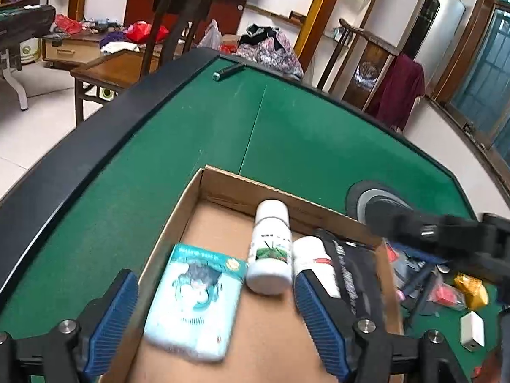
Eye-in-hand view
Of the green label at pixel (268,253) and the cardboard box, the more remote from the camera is the cardboard box.
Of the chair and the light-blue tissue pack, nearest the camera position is the light-blue tissue pack.
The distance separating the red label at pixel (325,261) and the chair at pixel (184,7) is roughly 39.3 in.
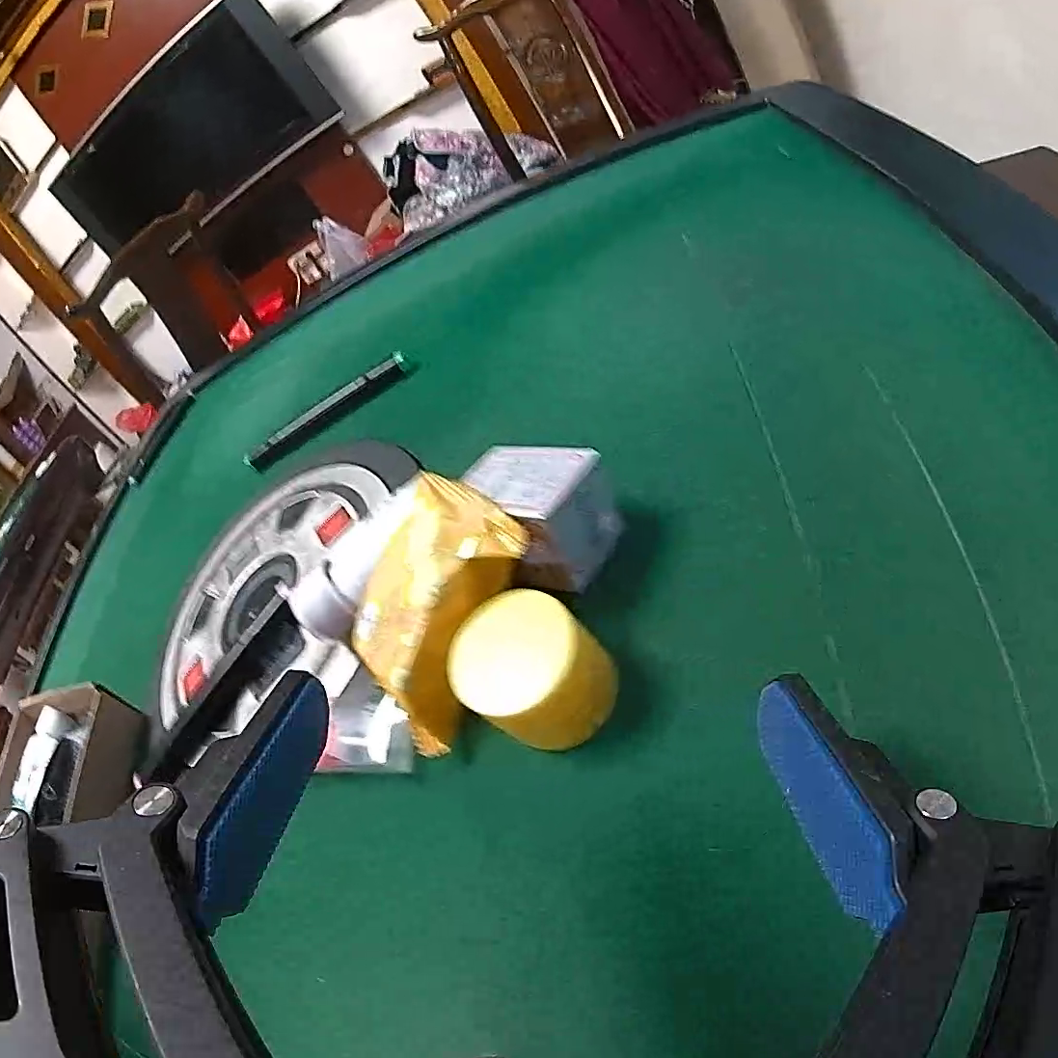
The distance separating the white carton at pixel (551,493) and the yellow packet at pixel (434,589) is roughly 1.9 in.
